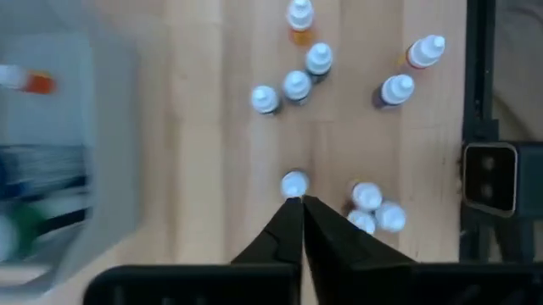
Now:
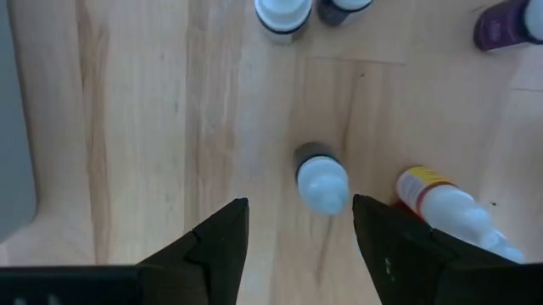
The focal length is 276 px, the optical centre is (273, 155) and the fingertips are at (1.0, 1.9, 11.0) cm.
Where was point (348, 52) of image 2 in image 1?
[306, 117]
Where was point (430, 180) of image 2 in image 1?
[357, 181]
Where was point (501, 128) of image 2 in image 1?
[400, 150]
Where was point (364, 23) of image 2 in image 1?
[312, 102]
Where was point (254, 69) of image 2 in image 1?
[256, 131]
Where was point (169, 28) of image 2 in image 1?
[213, 116]
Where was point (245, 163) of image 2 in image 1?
[257, 182]
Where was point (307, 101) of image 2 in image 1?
[287, 145]
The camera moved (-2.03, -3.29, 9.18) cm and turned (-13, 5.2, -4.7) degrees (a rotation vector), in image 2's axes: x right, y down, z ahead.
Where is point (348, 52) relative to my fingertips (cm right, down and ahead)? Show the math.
Same point in image 1: (306, 117)
Lens distortion: small
With the camera's turn undone = (306, 117) rotated by (13, -5.2, 4.7) degrees = (288, 53)
Parallax in x = 288 - 348 = -60 px
Pixels from centre = 288 - 273 = 15 px
Depth = (focal length * move right - pixels from centre * move ahead) / parallax = (276 * (-2.03) - 15 * 9.18) / (-60) = (-560.28 - 137.7) / (-60) = -697.98 / (-60) = 11.6 cm
Right of the camera = (x - centre x) * depth / focal length = (348 - 273) * 11.6 / 276 = 3.2 cm
Down from the camera = (y - centre y) * depth / focal length = (52 - 155) * 11.6 / 276 = -4.3 cm
From the fingertips = (right, down, depth) - fingertips = (3.2, -4.3, 11.6) - (1.0, 1.9, 11.0) = (2.2, -6.2, 0.6) cm
Between the fingers? no
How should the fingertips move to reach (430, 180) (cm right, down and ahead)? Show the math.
Same point in image 1: (357, 181)
Lens distortion: small
With the camera's turn undone = (357, 181) rotated by (13, -5.2, 4.7) degrees = (331, 124)
Parallax in x = 331 - 430 = -99 px
Pixels from centre = 331 - 273 = 58 px
Depth = (focal length * move right - pixels from centre * move ahead) / parallax = (276 * (-2.03) - 58 * 9.18) / (-99) = (-560.28 - 532.44) / (-99) = -1092.72 / (-99) = 11.0 cm
Right of the camera = (x - centre x) * depth / focal length = (430 - 273) * 11.0 / 276 = 6.3 cm
Down from the camera = (y - centre y) * depth / focal length = (180 - 155) * 11.0 / 276 = 1.0 cm
From the fingertips = (right, down, depth) - fingertips = (6.3, 1.0, 11.0) - (1.0, 1.9, 11.0) = (5.3, -0.9, 0.0) cm
Between the fingers? no
